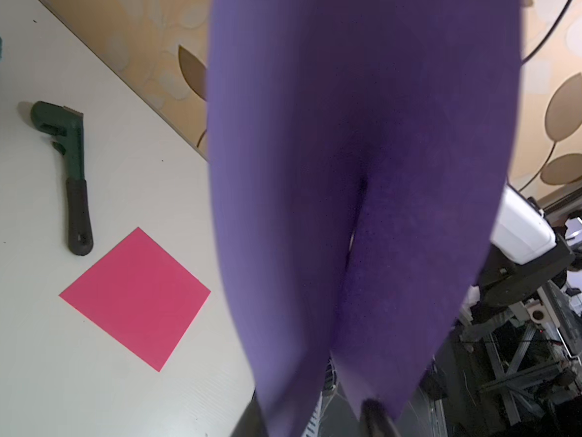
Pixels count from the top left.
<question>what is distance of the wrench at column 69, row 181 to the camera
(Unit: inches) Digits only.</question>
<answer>18.6</answer>
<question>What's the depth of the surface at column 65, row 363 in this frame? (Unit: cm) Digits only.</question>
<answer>36.9</answer>
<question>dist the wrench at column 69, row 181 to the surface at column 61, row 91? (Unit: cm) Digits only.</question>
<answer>17.8</answer>
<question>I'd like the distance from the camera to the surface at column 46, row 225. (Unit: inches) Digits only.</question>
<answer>17.1</answer>
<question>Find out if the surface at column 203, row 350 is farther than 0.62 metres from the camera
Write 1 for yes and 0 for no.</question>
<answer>0</answer>
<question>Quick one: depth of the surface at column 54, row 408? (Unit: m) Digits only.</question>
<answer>0.343</answer>
